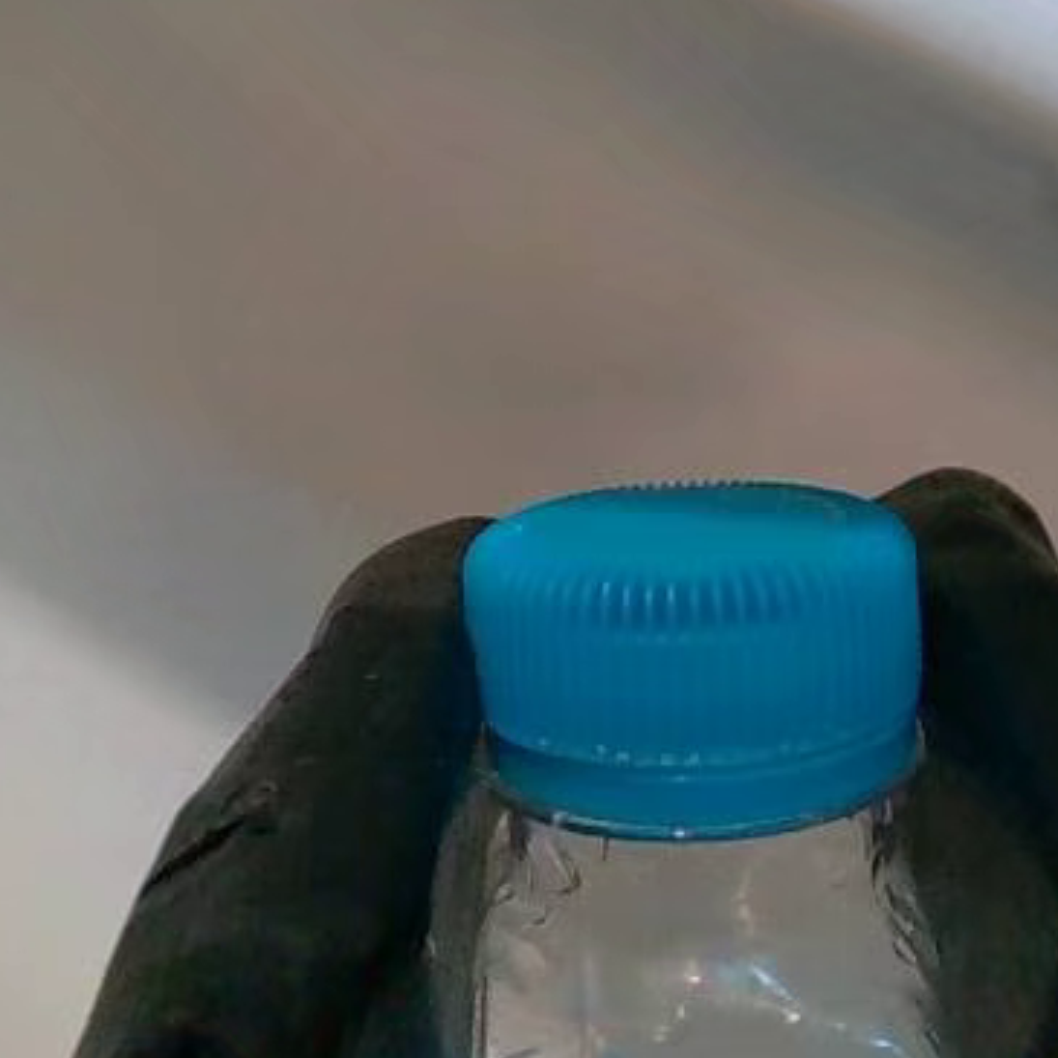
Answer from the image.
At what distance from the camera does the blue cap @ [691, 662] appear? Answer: 2.8 in.
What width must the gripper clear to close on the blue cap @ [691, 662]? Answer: 1.1 in.
